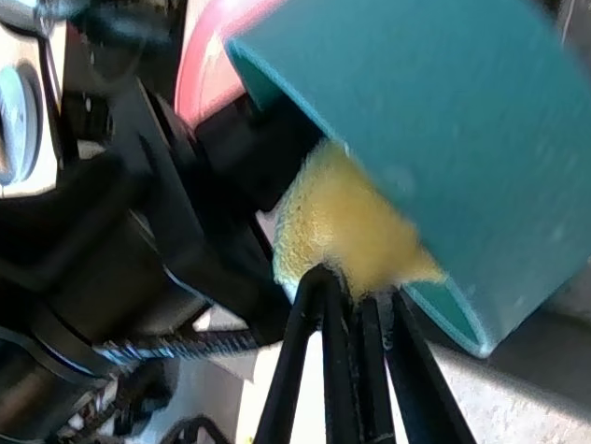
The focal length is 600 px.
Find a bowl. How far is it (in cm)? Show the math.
Location: (466, 128)
Edge pixels: (375, 184), (558, 36)
Size in the image = √((558 - 375)² + (184 - 36)²) = 235 px
True size ≈ 5.0 cm
Distance from the camera = focal length · true size / size in the image = 600 · 5.0 / 235 = 12.8 cm
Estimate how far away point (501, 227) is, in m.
0.131
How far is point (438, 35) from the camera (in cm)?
12.2
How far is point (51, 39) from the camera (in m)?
0.896
